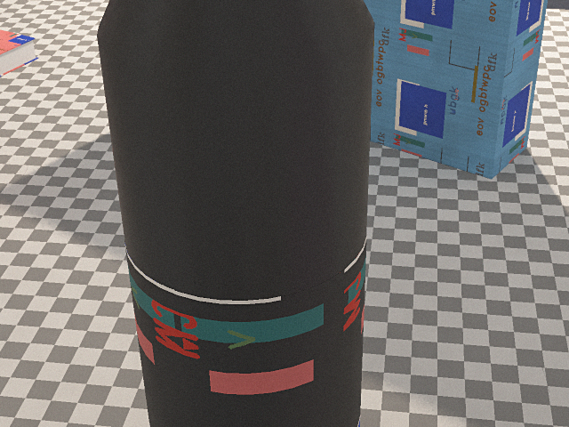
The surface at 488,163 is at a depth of 65.7 centimeters.
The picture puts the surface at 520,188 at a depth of 65.1 centimeters.
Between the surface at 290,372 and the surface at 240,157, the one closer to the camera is the surface at 240,157.
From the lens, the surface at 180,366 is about 31.5 centimeters away.
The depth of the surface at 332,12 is 26.0 centimeters.
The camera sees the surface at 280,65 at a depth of 25.2 centimeters.
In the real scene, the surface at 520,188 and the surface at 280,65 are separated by 43.5 centimeters, point to point.
